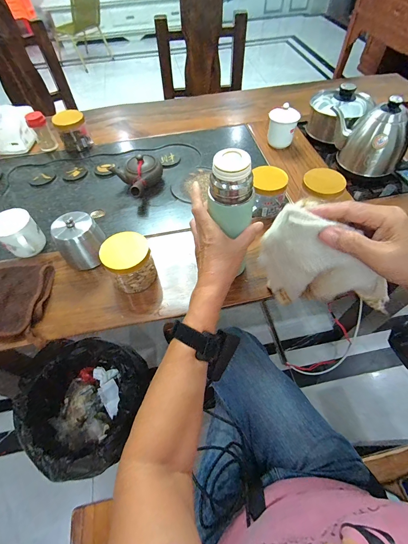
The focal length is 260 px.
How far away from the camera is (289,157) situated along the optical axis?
2.350 feet

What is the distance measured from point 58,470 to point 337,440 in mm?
629

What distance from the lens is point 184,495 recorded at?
10.27 inches

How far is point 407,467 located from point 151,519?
64.8cm

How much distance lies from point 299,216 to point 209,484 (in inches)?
18.27

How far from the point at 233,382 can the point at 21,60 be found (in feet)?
5.43

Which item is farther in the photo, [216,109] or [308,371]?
[308,371]

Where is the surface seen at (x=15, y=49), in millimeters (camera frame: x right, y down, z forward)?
(-849, -1000, 1193)

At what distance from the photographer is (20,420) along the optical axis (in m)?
0.69

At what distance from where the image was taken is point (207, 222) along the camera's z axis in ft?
1.24

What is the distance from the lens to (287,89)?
0.88 meters

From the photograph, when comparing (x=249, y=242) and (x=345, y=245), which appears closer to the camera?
(x=345, y=245)

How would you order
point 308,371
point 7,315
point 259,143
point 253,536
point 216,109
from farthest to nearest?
point 308,371, point 216,109, point 259,143, point 7,315, point 253,536

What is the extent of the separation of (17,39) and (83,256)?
1.34m

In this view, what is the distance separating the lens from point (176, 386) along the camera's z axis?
1.022ft

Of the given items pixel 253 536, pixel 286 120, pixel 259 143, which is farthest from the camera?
pixel 259 143

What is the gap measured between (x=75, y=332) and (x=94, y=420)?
0.47 m

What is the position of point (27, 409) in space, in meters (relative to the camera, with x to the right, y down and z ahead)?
(-0.467, 0.363, 0.699)

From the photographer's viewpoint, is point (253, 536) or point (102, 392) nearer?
point (253, 536)

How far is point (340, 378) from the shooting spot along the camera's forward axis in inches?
41.13

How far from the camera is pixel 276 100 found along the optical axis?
2.871 ft

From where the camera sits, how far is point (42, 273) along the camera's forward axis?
49.9 cm

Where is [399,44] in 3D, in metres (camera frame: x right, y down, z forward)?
(1.180, -1.375, 1.601)
